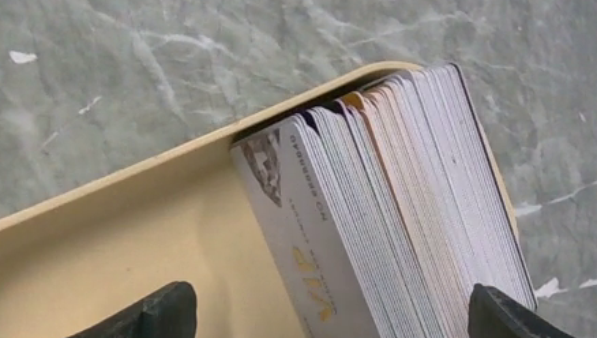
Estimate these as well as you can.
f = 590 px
1. The spot at pixel (454, 90) further away than the spot at pixel (490, 335)?
yes
2. From where this photo was taken, how far away is the spot at pixel (472, 307)? Round it.
about 0.14 m
3. I want to know how far the spot at pixel (191, 213) is from the spot at pixel (472, 307). Round it.
about 0.10 m
4. Determine whether the spot at pixel (15, 23) or the spot at pixel (506, 115) is closer to the camera.
the spot at pixel (15, 23)
5. the depth at the spot at pixel (191, 213)? Round it.
about 0.20 m
6. What distance separates the spot at pixel (454, 90) from the spot at pixel (506, 115)? Round it.
about 0.10 m
